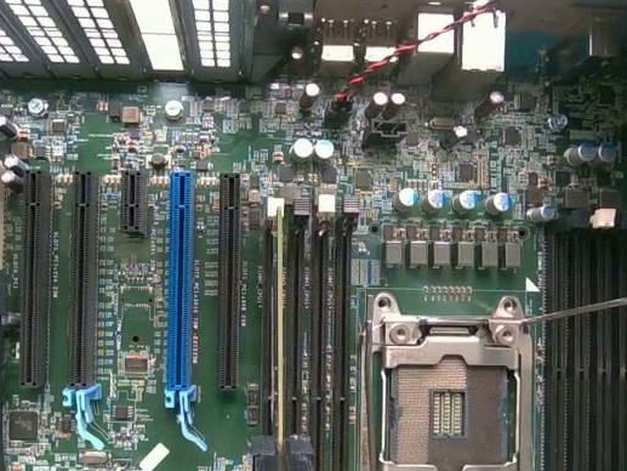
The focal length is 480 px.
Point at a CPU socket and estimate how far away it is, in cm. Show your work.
Location: (456, 375)
Edges: (381, 410), (531, 405)
Apparent size = sqrt((531 - 381)^2 + (410 - 405)^2) = 150 px
Real size: about 6.7 cm
Depth = focal length * real size / apparent size = 480 * 6.7 / 150 = 21.4 cm
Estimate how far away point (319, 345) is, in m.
0.205
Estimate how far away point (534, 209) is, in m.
0.210
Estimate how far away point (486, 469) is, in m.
0.204
